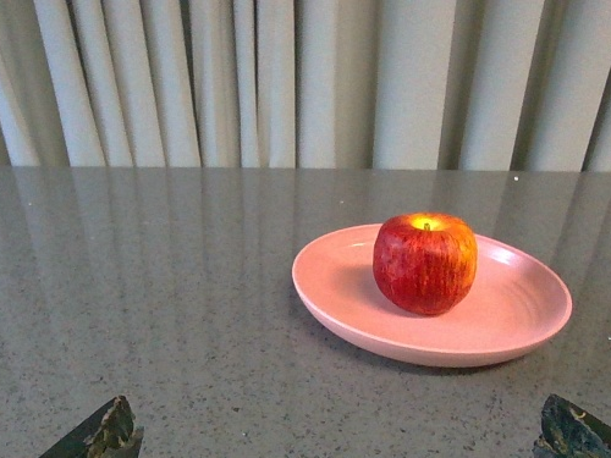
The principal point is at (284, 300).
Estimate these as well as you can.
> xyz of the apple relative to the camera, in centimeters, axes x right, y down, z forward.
(9.0, -2.4, 31.3)
